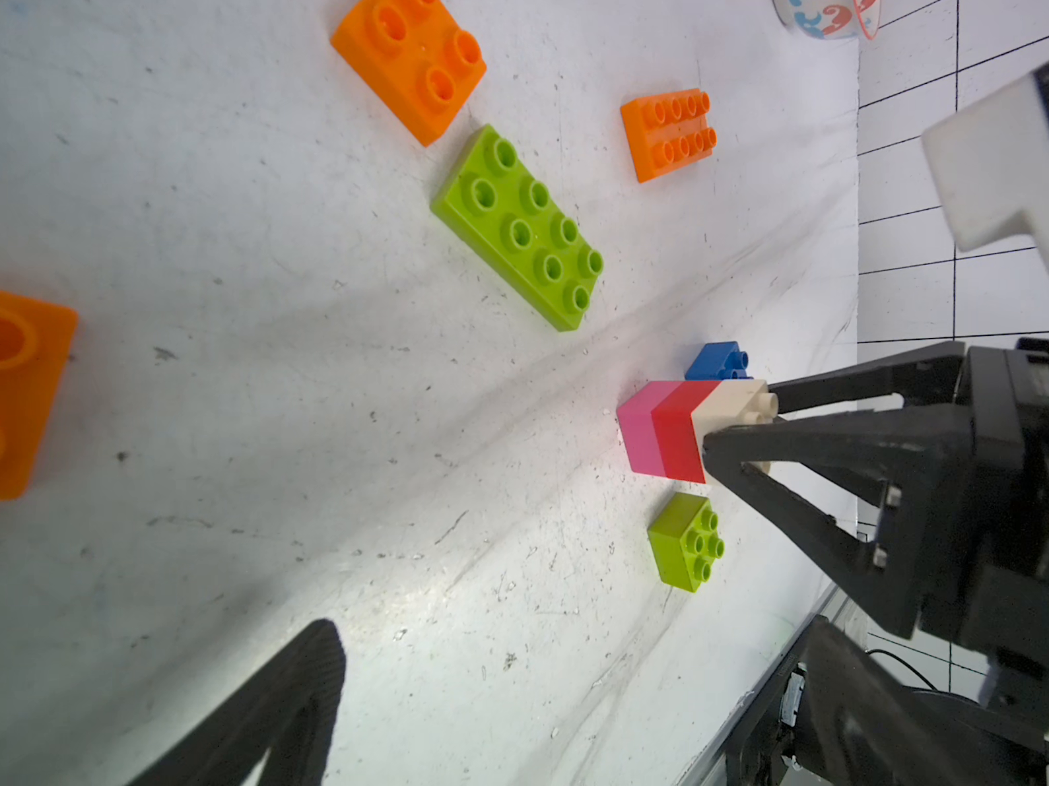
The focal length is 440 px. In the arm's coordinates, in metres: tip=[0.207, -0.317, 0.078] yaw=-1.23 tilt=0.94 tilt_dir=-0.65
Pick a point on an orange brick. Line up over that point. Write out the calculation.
Orange brick: pixel (399, 39)
Going straight down, the gripper lands at: (428, 568)
Offset right in the image ≈ -0.014 m
Offset up in the image ≈ 0.136 m
Image right, in the arm's axes = (cos(yaw), sin(yaw)) = (cos(-1.23), sin(-1.23)) = (0.334, -0.942)
Image up, in the arm's axes = (-sin(yaw), cos(yaw)) = (0.942, 0.334)
Move = offset right * image right + offset up * image up = -0.014 * (0.334, -0.942) + 0.136 * (0.942, 0.334) = (0.123, 0.059) m
New position = tip + move = (0.207, -0.317) + (0.123, 0.059) = (0.330, -0.258) m
Length of the move = sqrt(0.123^2 + 0.059^2) = 0.136 m
Lined up already (within 0.02 m)? 0.136 >= 0.02, so no
